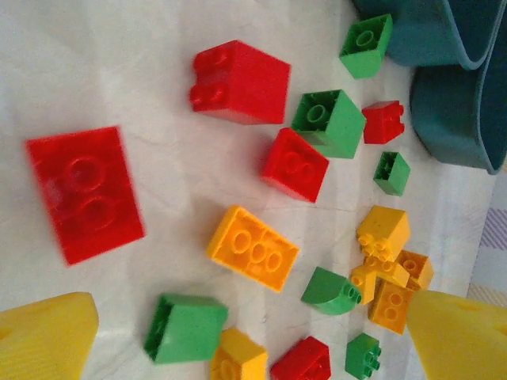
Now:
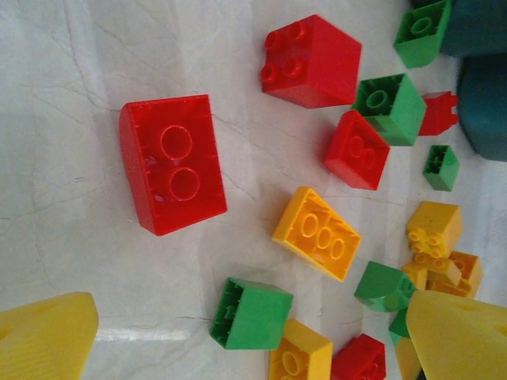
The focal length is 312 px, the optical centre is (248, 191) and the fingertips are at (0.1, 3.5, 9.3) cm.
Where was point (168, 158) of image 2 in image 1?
[77, 190]
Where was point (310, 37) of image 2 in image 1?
[231, 62]
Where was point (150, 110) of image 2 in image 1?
[54, 145]
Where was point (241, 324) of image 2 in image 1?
[171, 340]
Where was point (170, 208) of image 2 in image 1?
[82, 238]
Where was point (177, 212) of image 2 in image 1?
[90, 241]
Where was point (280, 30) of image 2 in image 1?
[206, 52]
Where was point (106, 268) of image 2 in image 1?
[25, 295]
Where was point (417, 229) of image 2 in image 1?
[366, 234]
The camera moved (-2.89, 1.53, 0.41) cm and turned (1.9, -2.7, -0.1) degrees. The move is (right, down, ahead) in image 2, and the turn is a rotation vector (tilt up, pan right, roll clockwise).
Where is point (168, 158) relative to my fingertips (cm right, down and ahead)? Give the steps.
Same point in image 1: (77, 190)
Lens distortion: small
With the camera's turn undone = (77, 190) rotated by (-1.9, 2.7, 0.1) degrees = (96, 200)
Parallax in x = 96 − 168 = -72 px
Pixels from centre = 96 − 248 = -152 px
Depth = (focal length × move right − pixels from centre × move ahead) ÷ parallax = (312 × (-2.89) − (-152) × 0.41) ÷ (-72) = (-901.68 − (-62.32)) ÷ (-72) = -839.36 ÷ (-72) = 11.7 cm
Right of the camera = (x − centre x) × depth ÷ focal length = (168 − 248) × 11.7 ÷ 312 = -3.0 cm
Down from the camera = (y − centre y) × depth ÷ focal length = (158 − 191) × 11.7 ÷ 312 = -1.2 cm
From the fingertips = (right, down, depth) − fingertips = (-3.0, -1.2, 11.7) − (0.1, 3.5, 9.3) = (-3.1, -4.7, 2.4) cm
If I closed now, would that point be between the fingertips? no
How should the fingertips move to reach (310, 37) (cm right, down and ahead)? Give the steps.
Same point in image 1: (231, 62)
Lens distortion: small
With the camera's turn undone = (231, 62) rotated by (-1.9, 2.7, 0.1) degrees = (246, 74)
Parallax in x = 246 − 310 = -64 px
Pixels from centre = 246 − 248 = -2 px
Depth = (focal length × move right − pixels from centre × move ahead) ÷ parallax = (312 × (-2.89) − (-2) × 0.41) ÷ (-64) = (-901.68 − (-0.82)) ÷ (-64) = -900.86 ÷ (-64) = 14.1 cm
Right of the camera = (x − centre x) × depth ÷ focal length = (310 − 248) × 14.1 ÷ 312 = 2.8 cm
Down from the camera = (y − centre y) × depth ÷ focal length = (37 − 191) × 14.1 ÷ 312 = -7.0 cm
From the fingertips = (right, down, depth) − fingertips = (2.8, -7.0, 14.1) − (0.1, 3.5, 9.3) = (2.7, -10.5, 4.8) cm
If I closed now, would that point be between the fingertips? no
